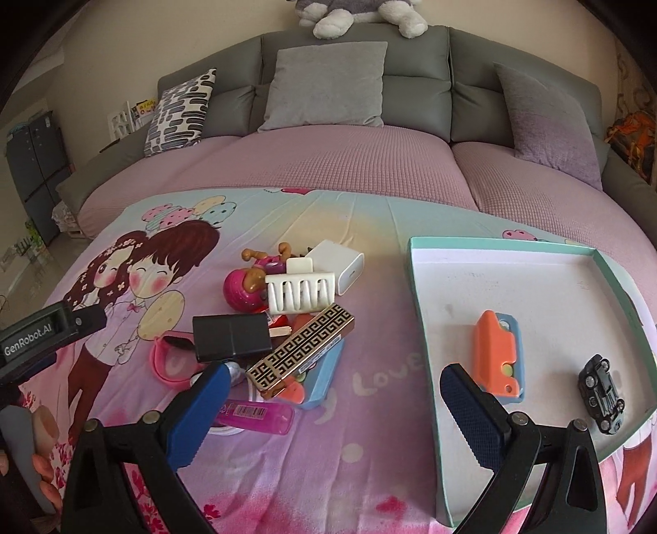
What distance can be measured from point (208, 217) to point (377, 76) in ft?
2.329

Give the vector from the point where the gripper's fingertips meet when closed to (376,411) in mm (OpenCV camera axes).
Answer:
(28, 45, 26)

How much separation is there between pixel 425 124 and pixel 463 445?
890 millimetres

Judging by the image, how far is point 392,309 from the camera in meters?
0.210

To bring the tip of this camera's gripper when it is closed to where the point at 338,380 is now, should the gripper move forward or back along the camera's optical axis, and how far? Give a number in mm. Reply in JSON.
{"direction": "forward", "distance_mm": 44}

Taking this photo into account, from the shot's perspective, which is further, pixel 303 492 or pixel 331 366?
pixel 331 366

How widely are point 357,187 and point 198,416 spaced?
0.384 meters

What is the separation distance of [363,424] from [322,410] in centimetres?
2.9

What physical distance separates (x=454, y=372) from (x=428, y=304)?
0.121 meters

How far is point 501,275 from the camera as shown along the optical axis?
219 mm

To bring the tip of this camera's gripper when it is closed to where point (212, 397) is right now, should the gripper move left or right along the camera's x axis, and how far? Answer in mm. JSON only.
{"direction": "left", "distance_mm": 49}

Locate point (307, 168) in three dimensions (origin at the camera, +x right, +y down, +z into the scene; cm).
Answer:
(-4.7, -22.8, 43.3)

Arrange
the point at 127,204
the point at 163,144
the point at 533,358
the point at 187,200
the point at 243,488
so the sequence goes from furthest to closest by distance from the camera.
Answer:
the point at 163,144
the point at 127,204
the point at 187,200
the point at 533,358
the point at 243,488

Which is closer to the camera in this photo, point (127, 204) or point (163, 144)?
point (127, 204)

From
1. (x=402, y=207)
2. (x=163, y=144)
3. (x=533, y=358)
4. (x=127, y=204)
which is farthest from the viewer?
(x=163, y=144)

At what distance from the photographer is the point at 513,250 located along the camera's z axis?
0.219 m

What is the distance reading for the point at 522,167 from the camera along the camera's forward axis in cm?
44.8

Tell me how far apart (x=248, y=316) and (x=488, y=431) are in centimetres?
14.3

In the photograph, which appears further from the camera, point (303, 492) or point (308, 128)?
point (308, 128)

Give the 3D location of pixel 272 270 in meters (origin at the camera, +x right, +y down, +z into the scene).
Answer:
(-0.052, -0.017, 0.213)

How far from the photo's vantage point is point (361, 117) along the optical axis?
0.623 meters

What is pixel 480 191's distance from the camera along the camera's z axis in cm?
41.8

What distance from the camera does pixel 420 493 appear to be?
11.2 cm

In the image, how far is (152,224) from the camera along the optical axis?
13.29 inches

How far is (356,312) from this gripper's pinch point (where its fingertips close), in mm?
87

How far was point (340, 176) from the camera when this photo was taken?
0.405m

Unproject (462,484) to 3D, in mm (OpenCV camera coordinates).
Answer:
(83, 124, 109)
